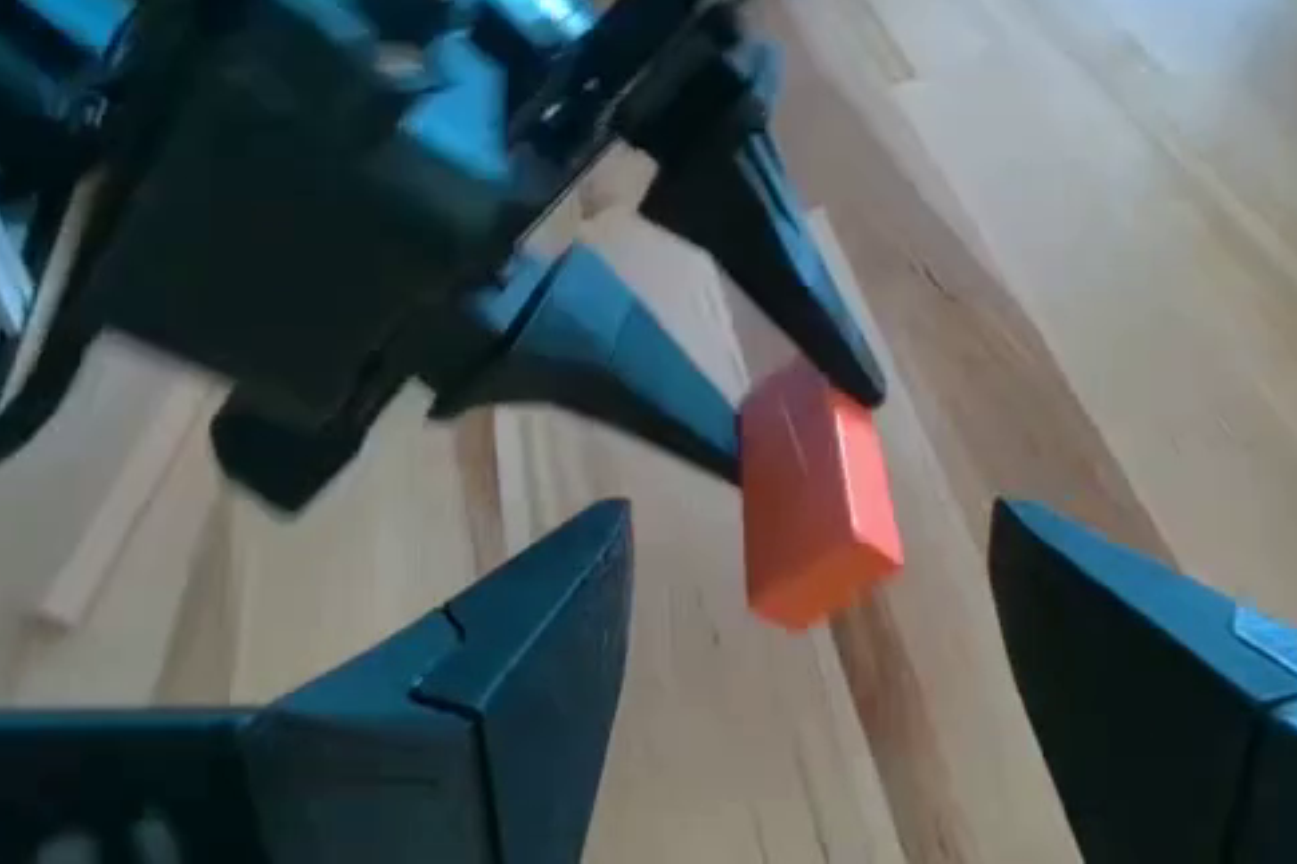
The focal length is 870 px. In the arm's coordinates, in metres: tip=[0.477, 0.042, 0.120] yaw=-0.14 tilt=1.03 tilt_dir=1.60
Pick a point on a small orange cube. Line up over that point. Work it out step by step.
Small orange cube: pixel (814, 474)
Going straight down, the gripper lands at: (927, 769)
Error right in the image ≈ -0.007 m
Error up in the image ≈ 0.028 m
Image right, in the arm's axes = (cos(yaw), sin(yaw)) = (cos(-0.14), sin(-0.14)) = (0.990, -0.140)
Image up, in the arm's axes = (-sin(yaw), cos(yaw)) = (0.140, 0.990)
Move = error right · image right + error up · image up = -0.007 · (0.990, -0.140) + 0.028 · (0.140, 0.990) = (-0.003, 0.029) m
Target = tip + move = (0.477, 0.042) + (-0.003, 0.029) = (0.474, 0.071) m
Distance to move = √((-0.003)² + 0.029²) = 0.029 m
Lined up before the move (within 0.02 m)? 0.029 ≥ 0.02, so no
